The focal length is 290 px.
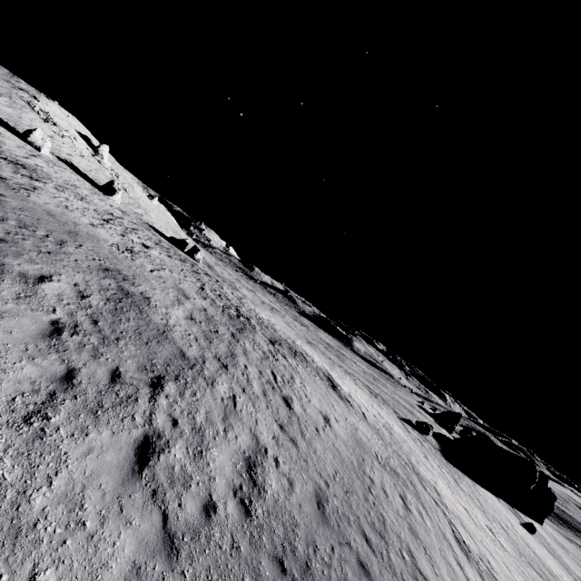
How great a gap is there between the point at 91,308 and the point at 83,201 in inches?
675

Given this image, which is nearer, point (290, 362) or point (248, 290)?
point (290, 362)

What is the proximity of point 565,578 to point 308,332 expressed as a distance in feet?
179

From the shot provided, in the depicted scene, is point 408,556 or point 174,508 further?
point 408,556

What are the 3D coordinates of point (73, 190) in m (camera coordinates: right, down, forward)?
(-18.06, -8.37, 24.23)

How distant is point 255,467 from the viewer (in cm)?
850

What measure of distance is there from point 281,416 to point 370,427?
1160 centimetres

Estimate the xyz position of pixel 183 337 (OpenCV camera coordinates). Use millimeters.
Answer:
(-4472, 1960, 12180)

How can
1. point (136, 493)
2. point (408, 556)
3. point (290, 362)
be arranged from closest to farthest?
point (136, 493) < point (408, 556) < point (290, 362)

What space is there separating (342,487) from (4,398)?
10459mm

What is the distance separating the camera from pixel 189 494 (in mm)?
6477

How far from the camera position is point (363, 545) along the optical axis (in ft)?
29.0

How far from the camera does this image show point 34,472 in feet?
16.0

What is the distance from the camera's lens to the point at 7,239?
956 centimetres

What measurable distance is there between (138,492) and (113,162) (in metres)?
75.1

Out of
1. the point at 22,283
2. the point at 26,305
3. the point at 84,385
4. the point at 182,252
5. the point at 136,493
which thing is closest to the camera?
the point at 136,493

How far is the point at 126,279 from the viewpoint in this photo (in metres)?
13.4

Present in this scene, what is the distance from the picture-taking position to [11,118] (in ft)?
112

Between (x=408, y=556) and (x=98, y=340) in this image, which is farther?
(x=408, y=556)

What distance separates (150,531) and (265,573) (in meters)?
2.69

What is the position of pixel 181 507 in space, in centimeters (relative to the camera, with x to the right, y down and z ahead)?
(-230, 457, 611)

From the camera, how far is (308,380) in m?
19.3

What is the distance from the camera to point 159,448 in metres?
6.88
